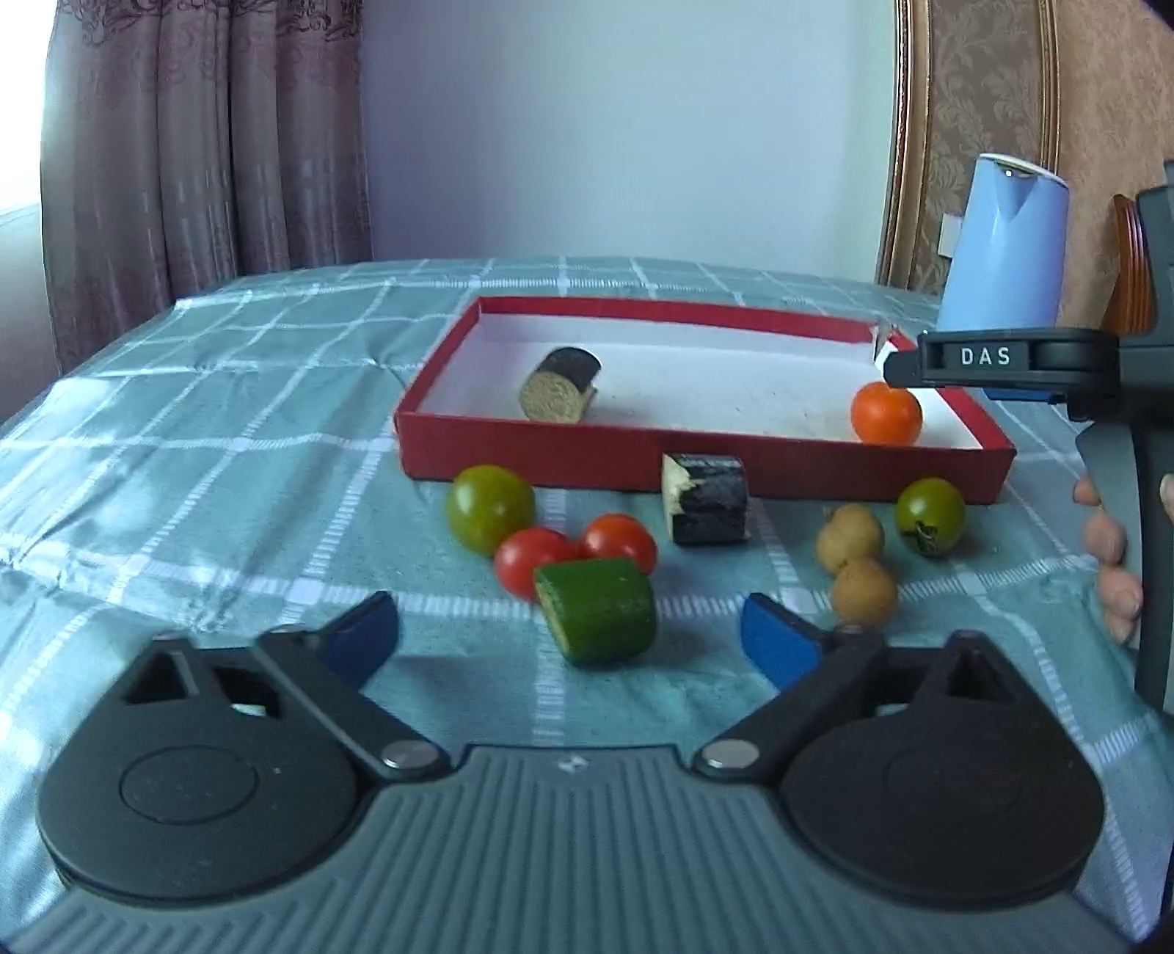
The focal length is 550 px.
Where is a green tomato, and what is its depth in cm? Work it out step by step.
Position in the image: (490, 508)
Edges: (452, 532), (522, 479)
Size in pixels = √((522 - 452)² + (532 - 479)²) = 88 px
Actual size ≈ 3.2 cm
Depth = focal length · actual size / size in pixels = 550 · 3.2 / 88 = 20.0 cm
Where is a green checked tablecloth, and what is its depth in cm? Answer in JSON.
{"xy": [221, 412], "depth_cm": 29.8}
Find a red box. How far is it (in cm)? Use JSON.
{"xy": [588, 459], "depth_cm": 22.8}
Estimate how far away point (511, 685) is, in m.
0.148
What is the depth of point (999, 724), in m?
0.052
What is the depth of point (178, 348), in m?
0.402
